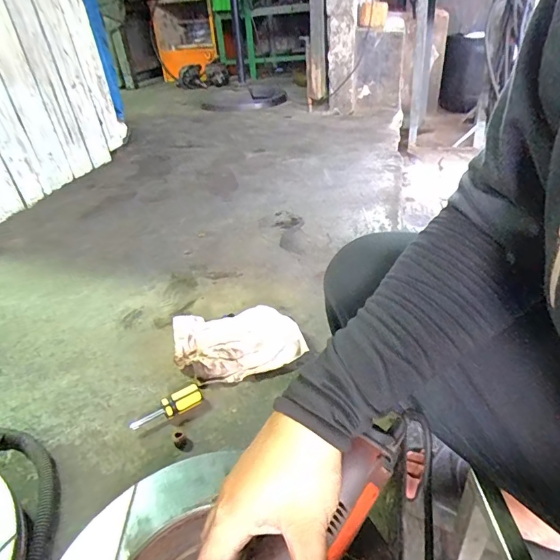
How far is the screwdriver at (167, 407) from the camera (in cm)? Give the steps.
Opposite edges: (129, 427), (201, 390)
Actual size parallel to the image plane ~ 9.1 cm
Size in pixels = sqrt((201 - 129)**2 + (427 - 390)**2) = 81 px
Focal length ~ 410 px
Distance from the camera = focal length * actual size / size in pixels = 410 * 9.1 / 81 = 46.1 cm
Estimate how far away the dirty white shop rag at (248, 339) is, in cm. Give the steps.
Opposite edges: (174, 359), (306, 341)
Actual size parallel to the image plane ~ 17.6 cm
Size in pixels = sqrt((306 - 174)**2 + (359 - 341)**2) = 133 px
Distance from the camera = focal length * actual size / size in pixels = 410 * 17.6 / 133 = 54.3 cm
